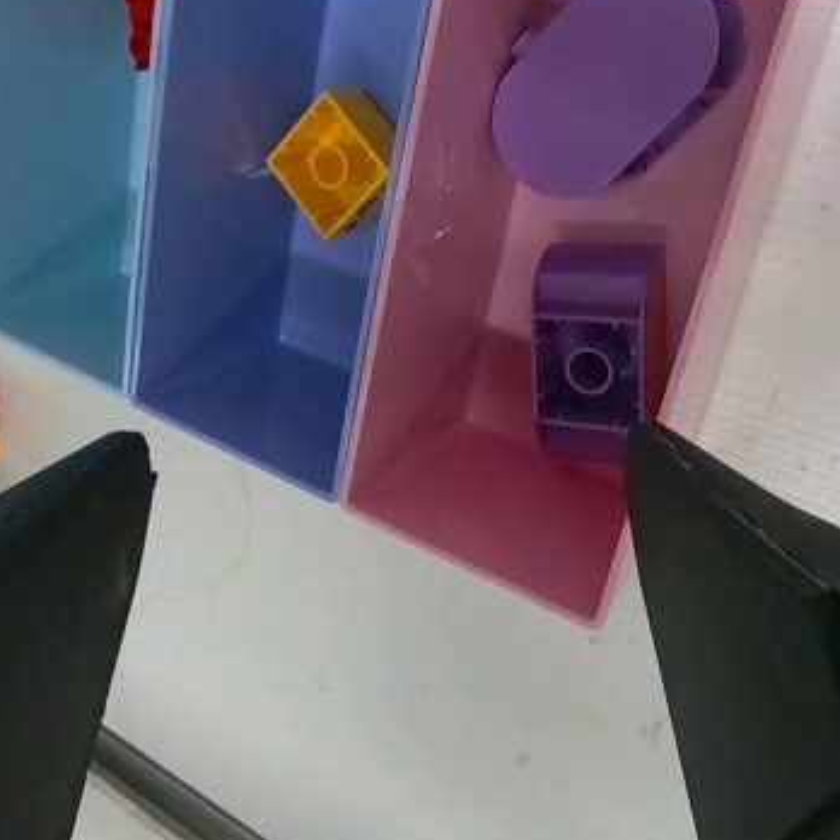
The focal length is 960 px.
**Question:** Would a leftward swipe starting at the yellow-orange lego @ x=331, y=158, as seen by the camera, head toward the purple lego @ x=595, y=290?
**Answer:** No.

**Question:** Trimming the picture strip by strip from its top, does the purple lego @ x=595, y=290 survive longer than the yellow-orange lego @ x=331, y=158?
**Answer:** Yes.

**Question:** If something were placed exactly halfway between the yellow-orange lego @ x=331, y=158 and the purple lego @ x=595, y=290, would it appear to the right of the yellow-orange lego @ x=331, y=158?
**Answer:** Yes.

